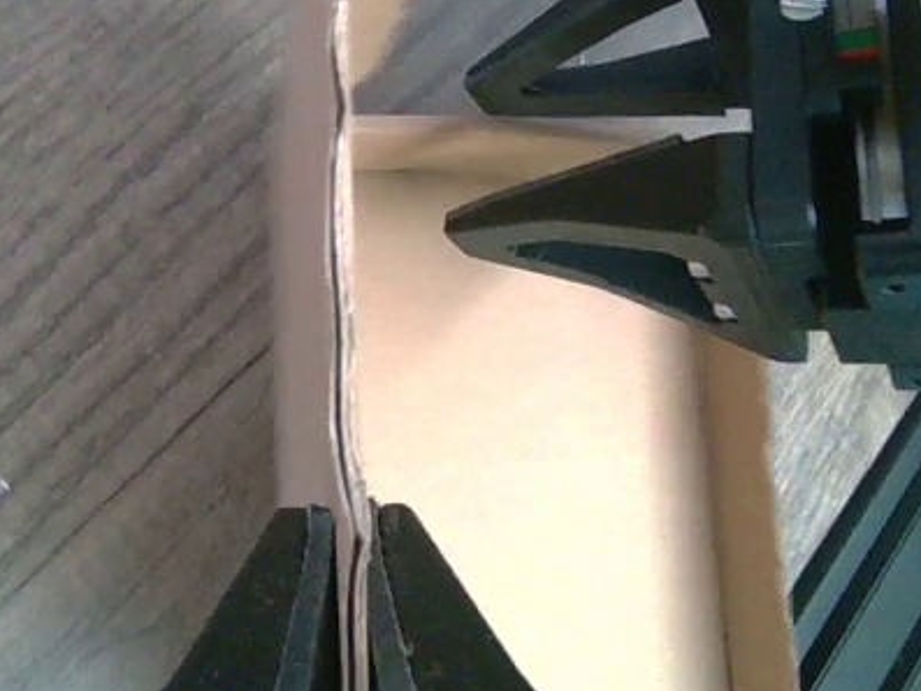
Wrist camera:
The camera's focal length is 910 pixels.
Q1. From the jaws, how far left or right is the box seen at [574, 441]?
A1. My estimate is 0.067 meters to the right.

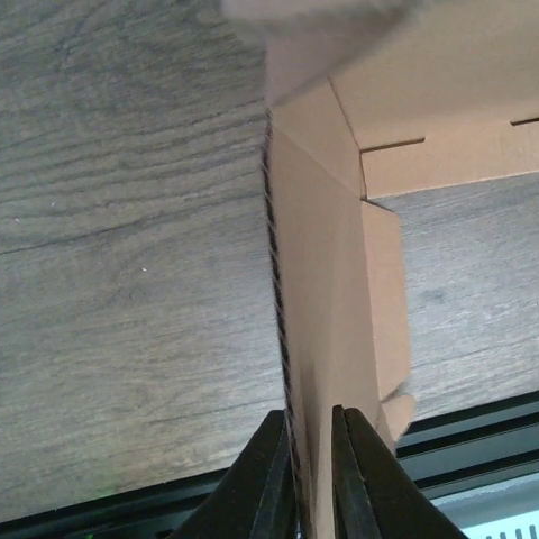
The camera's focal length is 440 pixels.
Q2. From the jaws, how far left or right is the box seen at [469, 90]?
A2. My estimate is 0.066 meters to the right.

